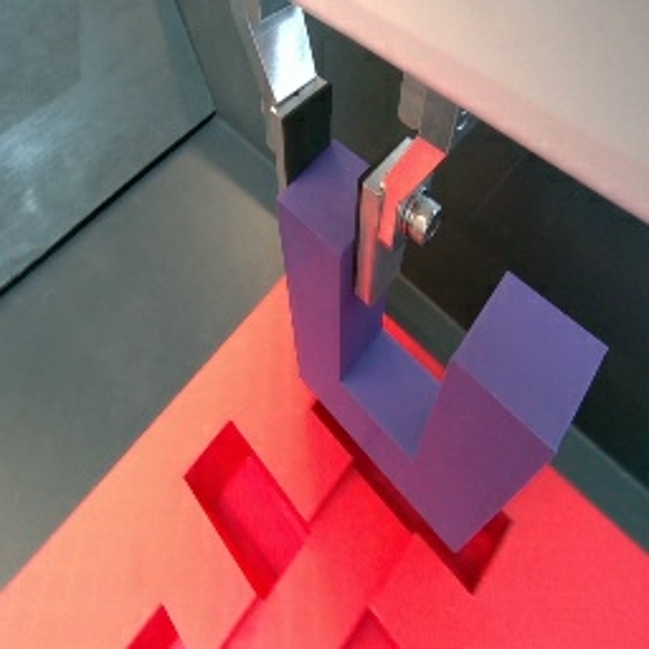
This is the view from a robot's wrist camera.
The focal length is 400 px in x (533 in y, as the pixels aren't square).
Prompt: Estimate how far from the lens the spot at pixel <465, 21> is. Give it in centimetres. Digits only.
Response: 6.6

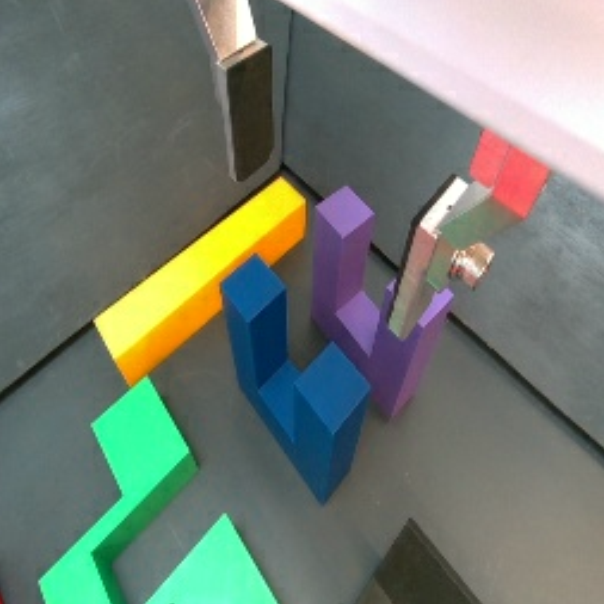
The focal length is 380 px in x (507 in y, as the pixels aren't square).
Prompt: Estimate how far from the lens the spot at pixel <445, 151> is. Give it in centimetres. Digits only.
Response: 34.0

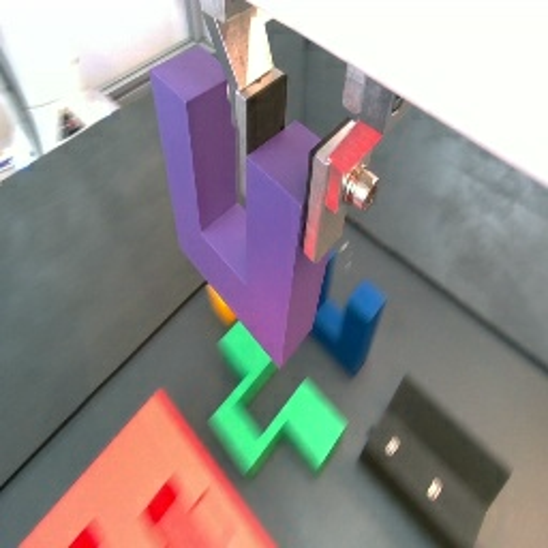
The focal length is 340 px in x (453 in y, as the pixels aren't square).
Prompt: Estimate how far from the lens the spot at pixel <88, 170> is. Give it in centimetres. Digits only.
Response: 40.6

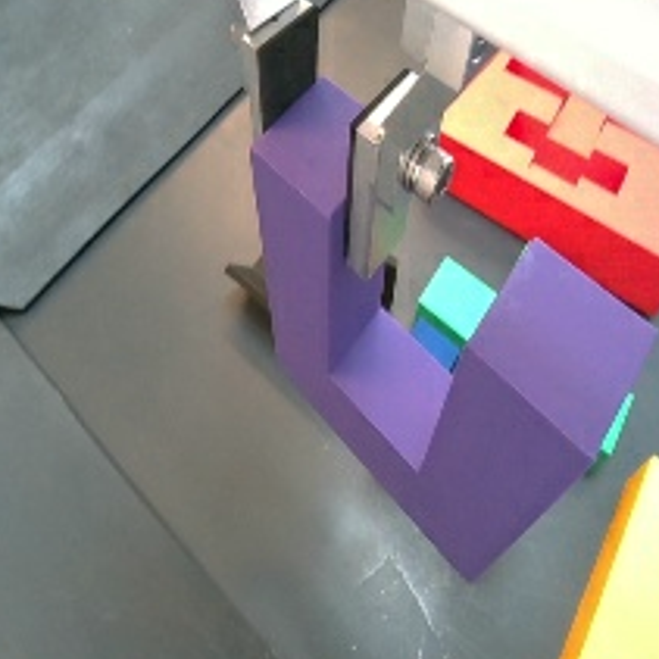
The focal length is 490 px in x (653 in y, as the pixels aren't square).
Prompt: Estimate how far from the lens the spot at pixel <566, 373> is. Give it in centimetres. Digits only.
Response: 10.8

